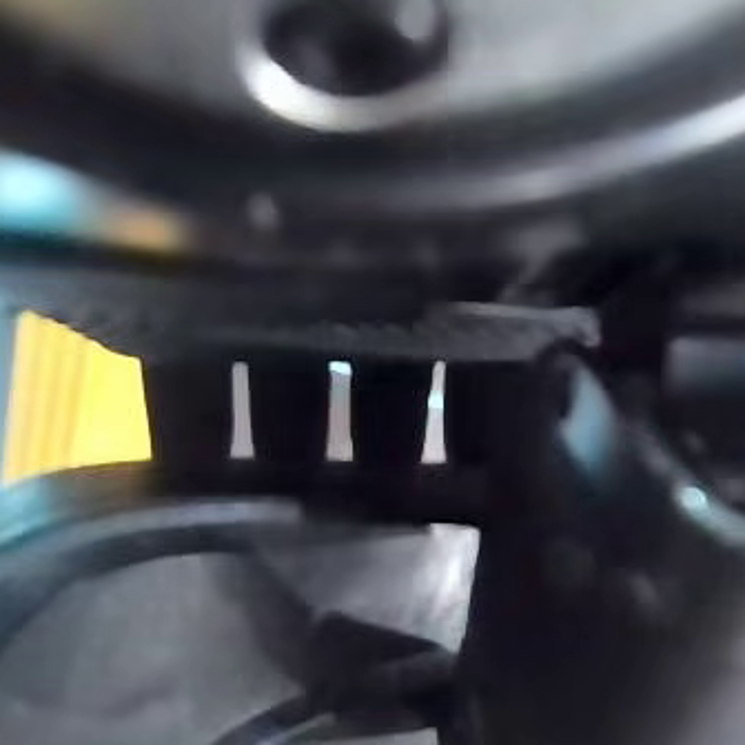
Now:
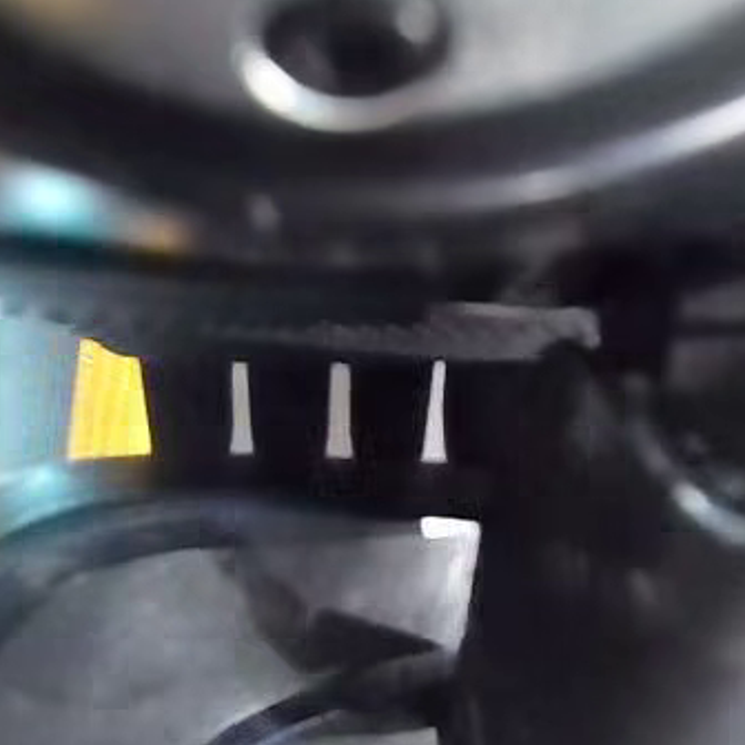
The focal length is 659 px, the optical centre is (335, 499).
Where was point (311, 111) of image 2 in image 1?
moved
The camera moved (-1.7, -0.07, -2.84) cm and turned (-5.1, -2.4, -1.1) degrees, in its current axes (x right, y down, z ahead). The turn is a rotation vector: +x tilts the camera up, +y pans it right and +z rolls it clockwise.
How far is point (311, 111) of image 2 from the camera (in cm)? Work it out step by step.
Match in image 1: it moved, so can't triangulate
Estimated depth ~ 4.5 cm
